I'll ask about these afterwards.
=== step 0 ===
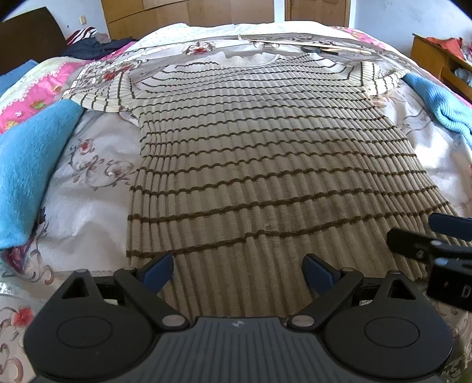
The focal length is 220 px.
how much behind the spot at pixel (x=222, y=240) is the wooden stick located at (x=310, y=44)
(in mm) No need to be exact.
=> 395
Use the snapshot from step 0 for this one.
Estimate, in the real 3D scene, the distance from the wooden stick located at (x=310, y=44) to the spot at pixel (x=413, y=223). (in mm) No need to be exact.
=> 684
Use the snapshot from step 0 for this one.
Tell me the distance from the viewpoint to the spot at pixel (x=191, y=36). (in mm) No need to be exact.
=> 746
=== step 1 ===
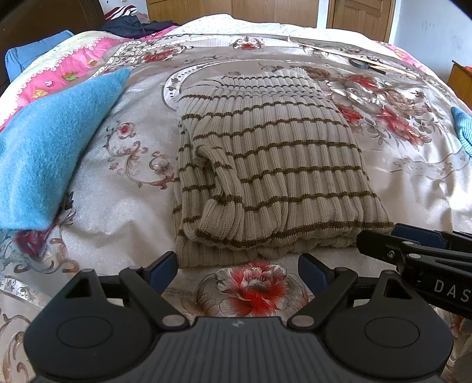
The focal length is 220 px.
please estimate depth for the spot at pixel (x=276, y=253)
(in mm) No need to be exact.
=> 163
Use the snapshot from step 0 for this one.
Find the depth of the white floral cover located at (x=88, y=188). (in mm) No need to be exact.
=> 211
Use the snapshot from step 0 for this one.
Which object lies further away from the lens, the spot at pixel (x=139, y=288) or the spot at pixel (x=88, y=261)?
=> spot at pixel (x=88, y=261)
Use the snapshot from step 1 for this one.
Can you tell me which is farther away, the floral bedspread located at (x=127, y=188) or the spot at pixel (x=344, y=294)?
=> floral bedspread located at (x=127, y=188)
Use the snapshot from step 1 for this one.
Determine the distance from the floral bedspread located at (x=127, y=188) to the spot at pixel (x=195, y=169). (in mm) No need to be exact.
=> 85
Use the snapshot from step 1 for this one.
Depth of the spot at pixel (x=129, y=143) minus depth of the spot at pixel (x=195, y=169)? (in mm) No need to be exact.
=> 71
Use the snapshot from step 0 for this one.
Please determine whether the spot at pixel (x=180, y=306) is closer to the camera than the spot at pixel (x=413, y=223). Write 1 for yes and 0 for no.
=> 1
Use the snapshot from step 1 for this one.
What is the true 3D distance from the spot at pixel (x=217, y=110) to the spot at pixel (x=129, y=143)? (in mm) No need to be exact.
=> 125
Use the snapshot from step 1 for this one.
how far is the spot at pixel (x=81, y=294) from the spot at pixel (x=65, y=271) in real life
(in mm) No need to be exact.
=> 130
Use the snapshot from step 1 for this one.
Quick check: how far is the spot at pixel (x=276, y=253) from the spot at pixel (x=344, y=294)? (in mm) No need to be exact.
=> 93
